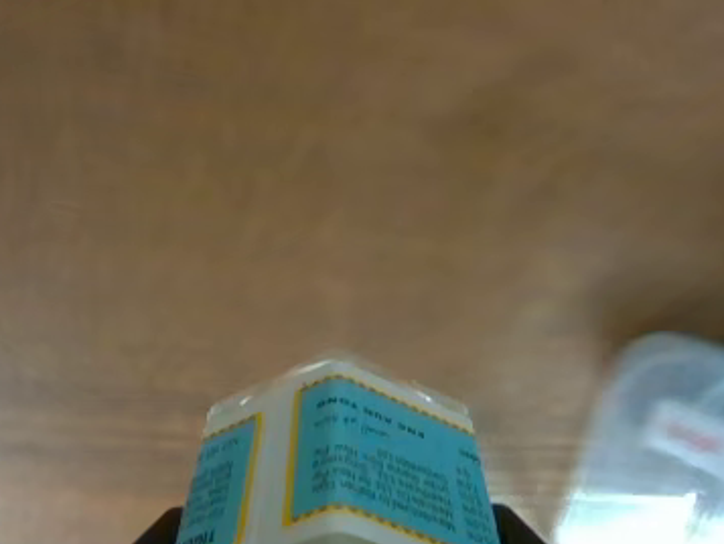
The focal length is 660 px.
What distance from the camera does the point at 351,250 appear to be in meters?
0.260

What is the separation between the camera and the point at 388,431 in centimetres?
8.0

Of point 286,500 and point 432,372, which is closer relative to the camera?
point 286,500

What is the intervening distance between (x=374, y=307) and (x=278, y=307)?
0.125 feet

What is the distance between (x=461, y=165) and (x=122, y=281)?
0.139m

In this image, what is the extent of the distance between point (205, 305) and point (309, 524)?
0.655 ft

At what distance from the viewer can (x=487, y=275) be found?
0.268m

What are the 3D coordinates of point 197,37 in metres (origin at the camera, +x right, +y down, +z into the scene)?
(-0.060, -0.084, 0.241)

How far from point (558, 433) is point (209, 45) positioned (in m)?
0.211

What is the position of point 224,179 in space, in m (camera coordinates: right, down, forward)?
(-0.052, -0.035, 0.251)

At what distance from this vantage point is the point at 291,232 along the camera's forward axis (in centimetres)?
25.7

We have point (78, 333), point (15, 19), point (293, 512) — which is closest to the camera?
point (293, 512)

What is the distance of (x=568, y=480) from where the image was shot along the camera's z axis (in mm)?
288

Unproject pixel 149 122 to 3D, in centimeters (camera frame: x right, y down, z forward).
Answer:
(-7.9, -5.5, 24.4)

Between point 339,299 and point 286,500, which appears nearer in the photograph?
point 286,500

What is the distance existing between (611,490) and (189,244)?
0.693ft

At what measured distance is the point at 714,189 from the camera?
0.272m

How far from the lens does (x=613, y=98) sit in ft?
0.855

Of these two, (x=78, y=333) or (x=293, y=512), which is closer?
(x=293, y=512)

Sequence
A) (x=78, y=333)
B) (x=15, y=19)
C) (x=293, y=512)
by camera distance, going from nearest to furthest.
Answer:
(x=293, y=512) → (x=15, y=19) → (x=78, y=333)

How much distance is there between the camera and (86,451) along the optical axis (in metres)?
0.263

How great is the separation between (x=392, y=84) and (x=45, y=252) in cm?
14.6

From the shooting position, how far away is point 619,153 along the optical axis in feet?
0.869
